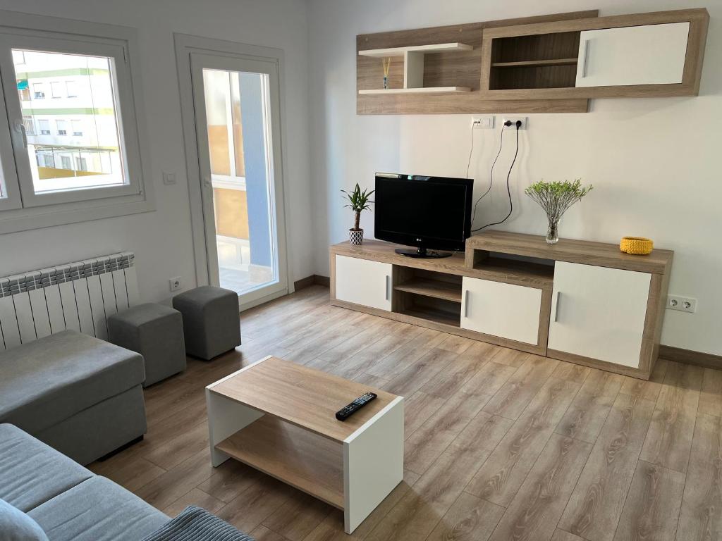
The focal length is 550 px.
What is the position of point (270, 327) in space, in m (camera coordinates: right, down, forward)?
(-0.71, 0.44, 4.30)

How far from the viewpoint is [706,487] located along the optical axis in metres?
2.43

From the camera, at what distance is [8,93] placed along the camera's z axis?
2992 millimetres

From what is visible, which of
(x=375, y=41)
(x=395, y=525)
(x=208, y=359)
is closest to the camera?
(x=395, y=525)

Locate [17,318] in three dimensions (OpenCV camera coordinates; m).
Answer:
(-1.90, 0.27, 3.04)

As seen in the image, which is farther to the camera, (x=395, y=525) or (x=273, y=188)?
(x=273, y=188)

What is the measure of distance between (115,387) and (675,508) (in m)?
2.55

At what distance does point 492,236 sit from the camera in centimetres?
396

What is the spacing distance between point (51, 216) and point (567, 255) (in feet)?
10.3

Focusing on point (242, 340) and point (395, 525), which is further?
point (242, 340)

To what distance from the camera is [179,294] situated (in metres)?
3.95

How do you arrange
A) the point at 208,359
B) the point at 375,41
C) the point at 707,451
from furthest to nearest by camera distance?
the point at 375,41 > the point at 208,359 > the point at 707,451

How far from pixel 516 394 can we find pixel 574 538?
1.14m

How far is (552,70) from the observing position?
3674 mm

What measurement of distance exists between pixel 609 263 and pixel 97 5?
136 inches

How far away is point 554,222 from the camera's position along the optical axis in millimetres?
3635

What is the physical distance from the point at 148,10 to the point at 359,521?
3350 mm

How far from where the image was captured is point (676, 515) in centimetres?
226

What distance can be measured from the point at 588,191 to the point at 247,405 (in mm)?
2704

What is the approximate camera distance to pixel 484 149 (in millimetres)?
4117

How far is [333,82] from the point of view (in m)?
4.81

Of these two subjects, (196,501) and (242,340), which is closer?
(196,501)

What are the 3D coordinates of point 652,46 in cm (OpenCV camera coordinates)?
(164, -126, 310)
